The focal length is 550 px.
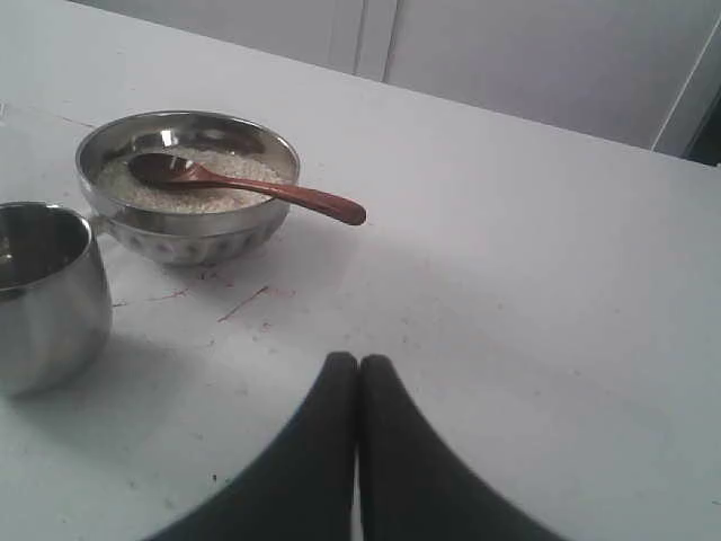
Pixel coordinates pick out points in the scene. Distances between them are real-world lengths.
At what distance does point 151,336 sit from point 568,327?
0.928 feet

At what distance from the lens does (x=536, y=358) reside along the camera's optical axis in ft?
1.211

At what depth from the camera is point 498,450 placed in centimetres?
30.8

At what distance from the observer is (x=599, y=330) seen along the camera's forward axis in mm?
400

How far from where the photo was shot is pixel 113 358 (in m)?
0.324

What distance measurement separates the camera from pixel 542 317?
404 mm

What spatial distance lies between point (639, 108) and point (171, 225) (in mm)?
865

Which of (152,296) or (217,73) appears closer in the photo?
(152,296)

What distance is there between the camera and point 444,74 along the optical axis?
106.0 centimetres

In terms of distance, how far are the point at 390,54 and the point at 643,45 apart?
1.442 ft

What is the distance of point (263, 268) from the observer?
408mm

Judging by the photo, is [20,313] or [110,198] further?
[110,198]

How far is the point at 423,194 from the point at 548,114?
1.903 feet

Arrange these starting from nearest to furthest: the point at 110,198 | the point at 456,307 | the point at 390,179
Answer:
the point at 110,198 < the point at 456,307 < the point at 390,179

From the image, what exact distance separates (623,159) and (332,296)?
446 millimetres

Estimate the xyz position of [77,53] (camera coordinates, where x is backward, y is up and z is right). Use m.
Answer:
(-0.718, 0.244, -0.361)

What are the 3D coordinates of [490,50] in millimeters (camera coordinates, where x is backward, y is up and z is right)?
(-1000, 347, 235)

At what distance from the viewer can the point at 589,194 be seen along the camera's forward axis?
1.886ft

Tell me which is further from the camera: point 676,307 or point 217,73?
point 217,73

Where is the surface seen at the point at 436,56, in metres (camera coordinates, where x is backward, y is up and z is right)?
(-1.049, 0.352, 0.146)

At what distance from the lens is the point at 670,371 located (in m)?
0.375

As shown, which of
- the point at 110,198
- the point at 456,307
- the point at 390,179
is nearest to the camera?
the point at 110,198

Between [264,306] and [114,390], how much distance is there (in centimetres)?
10.6
